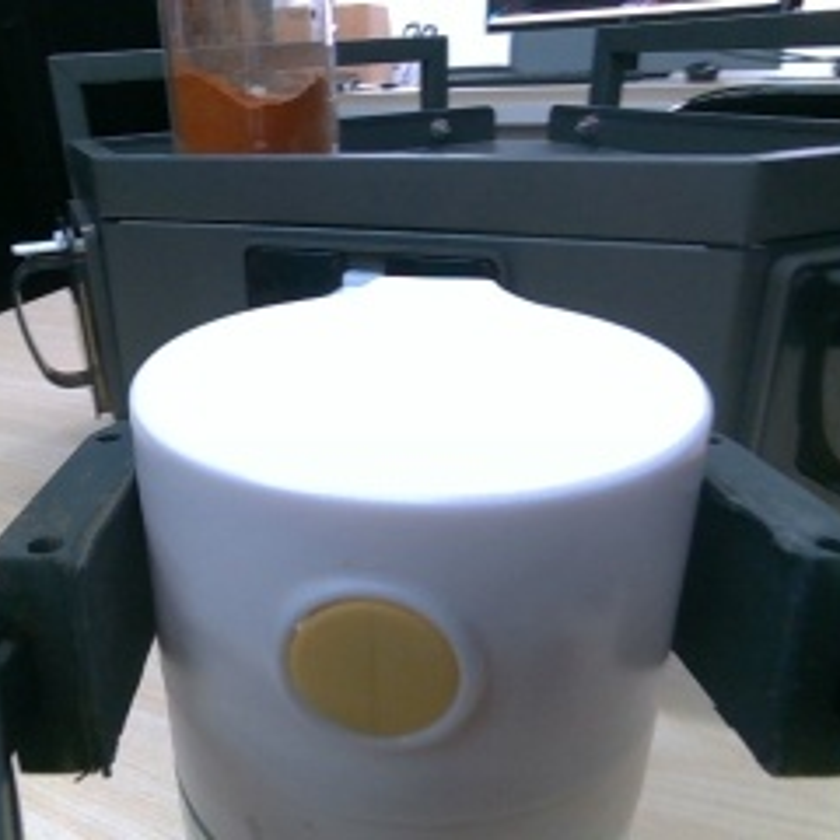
1. How wide is the round yellow disc at (372,670), for grasping purposes?
15 mm
2. Depth of the white container at (414,579) from the viewer?
A. 91 mm B. 64 mm
B.
3. What's the distance to the round yellow disc at (372,670) from the camera position?
A. 67 mm B. 100 mm
A.
